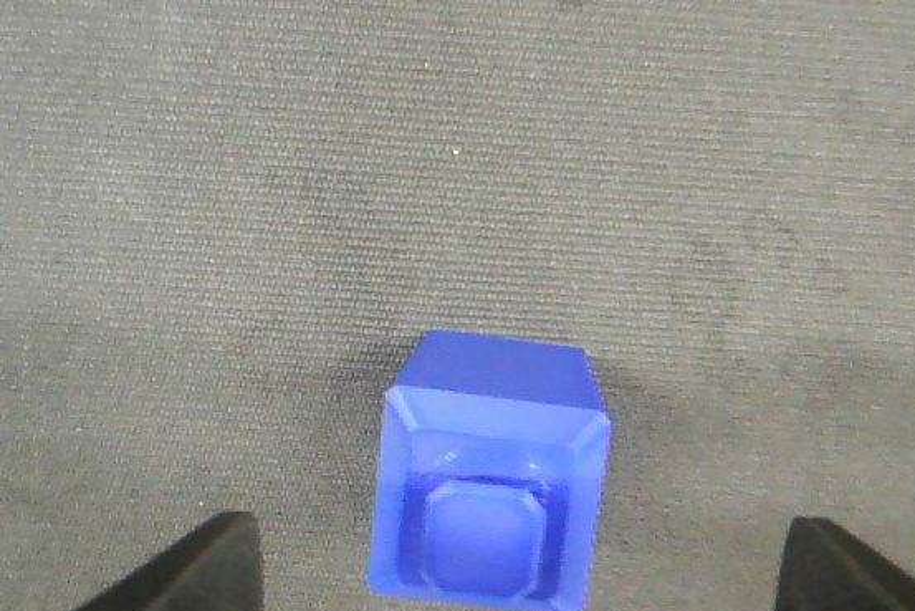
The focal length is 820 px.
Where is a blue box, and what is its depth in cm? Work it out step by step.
Location: (493, 423)
Edge pixels: (381, 458), (601, 485)
Span in the image = √((601 − 381)² + (485 − 458)²) = 222 px
True span ≈ 4.4 cm
Depth = focal length × true span / span in the image = 820 × 4.4 / 222 = 16.3 cm
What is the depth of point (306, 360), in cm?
23.5
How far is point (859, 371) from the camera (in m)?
0.233
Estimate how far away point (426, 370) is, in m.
0.179
